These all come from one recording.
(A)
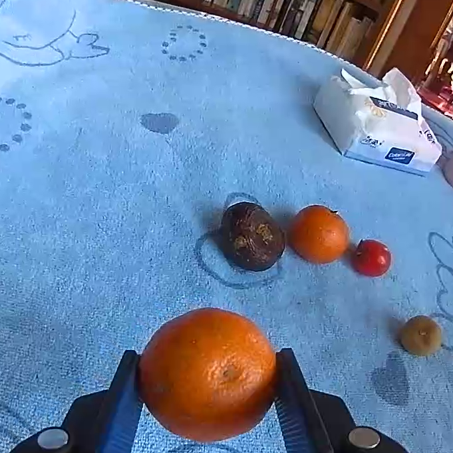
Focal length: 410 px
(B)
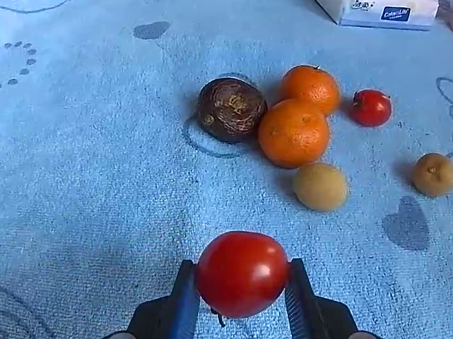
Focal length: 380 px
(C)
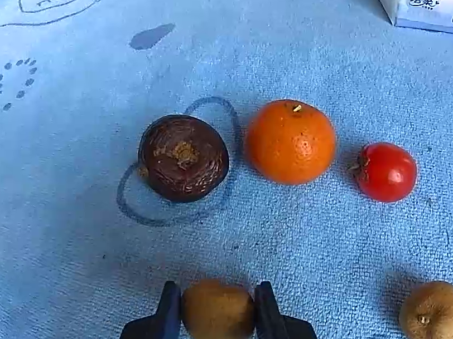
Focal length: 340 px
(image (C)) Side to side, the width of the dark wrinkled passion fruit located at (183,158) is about 4cm.
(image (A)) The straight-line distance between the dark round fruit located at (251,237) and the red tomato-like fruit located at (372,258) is 9cm.
